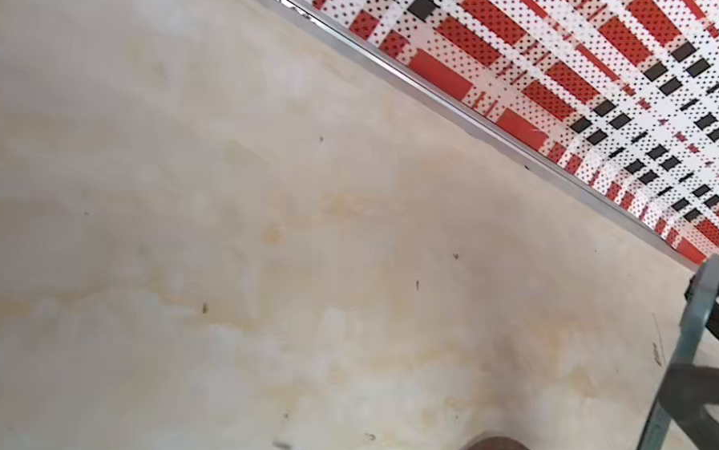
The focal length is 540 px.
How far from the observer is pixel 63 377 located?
0.804 feet

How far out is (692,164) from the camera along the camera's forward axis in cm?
59.0

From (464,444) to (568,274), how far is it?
206 millimetres

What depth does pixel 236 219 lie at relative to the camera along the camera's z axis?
313 millimetres

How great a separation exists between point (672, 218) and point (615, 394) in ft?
1.154

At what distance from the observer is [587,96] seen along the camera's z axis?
1.729 ft

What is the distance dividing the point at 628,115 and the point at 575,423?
327mm

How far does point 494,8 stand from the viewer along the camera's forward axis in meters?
0.458

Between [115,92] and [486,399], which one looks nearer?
[115,92]

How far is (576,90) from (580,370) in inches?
10.67

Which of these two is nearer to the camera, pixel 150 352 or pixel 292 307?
pixel 150 352

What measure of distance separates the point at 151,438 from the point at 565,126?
18.60 inches

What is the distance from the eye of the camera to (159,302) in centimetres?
27.4

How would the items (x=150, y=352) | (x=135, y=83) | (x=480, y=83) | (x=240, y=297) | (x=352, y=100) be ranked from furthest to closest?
(x=480, y=83) → (x=352, y=100) → (x=135, y=83) → (x=240, y=297) → (x=150, y=352)

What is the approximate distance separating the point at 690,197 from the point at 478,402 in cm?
49.1

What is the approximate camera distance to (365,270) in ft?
1.127

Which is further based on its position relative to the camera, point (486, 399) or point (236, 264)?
point (486, 399)

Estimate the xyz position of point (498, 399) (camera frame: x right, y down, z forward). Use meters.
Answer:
(0.093, 0.108, 0.353)

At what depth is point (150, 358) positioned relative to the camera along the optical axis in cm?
26.2

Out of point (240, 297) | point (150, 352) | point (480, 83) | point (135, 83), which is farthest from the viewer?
point (480, 83)

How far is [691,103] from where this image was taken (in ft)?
1.688

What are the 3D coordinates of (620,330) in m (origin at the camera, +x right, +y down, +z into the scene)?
(0.245, 0.096, 0.474)

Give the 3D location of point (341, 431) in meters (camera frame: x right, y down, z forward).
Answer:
(-0.004, 0.094, 0.288)
